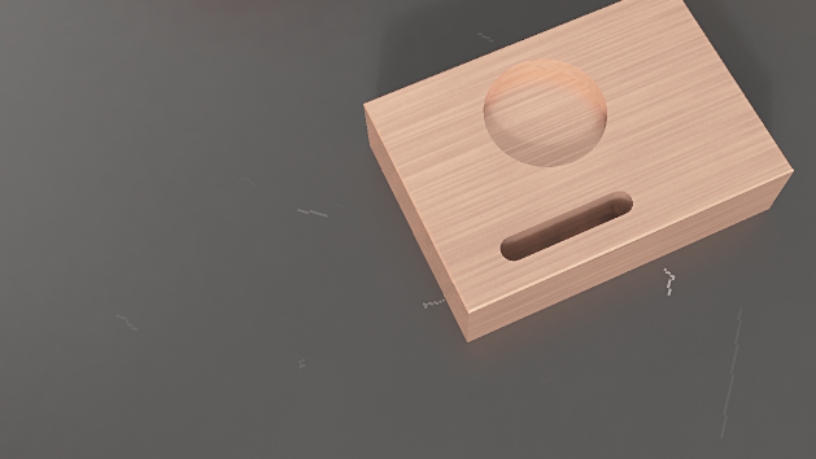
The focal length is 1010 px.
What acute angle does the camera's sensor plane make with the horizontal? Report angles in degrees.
25 degrees
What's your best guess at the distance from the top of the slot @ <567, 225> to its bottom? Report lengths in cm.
1.3 cm
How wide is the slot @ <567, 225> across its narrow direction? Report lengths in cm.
0.6 cm
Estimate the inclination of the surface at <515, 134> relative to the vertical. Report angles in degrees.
90 degrees
